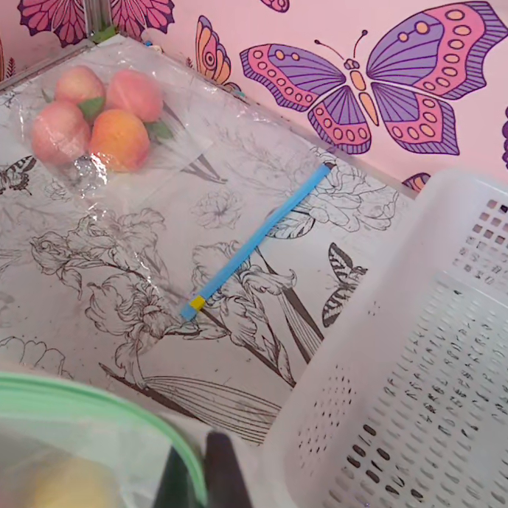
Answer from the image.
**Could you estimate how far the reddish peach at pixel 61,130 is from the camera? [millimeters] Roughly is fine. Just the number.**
570

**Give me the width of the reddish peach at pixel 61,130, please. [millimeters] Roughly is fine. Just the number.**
65

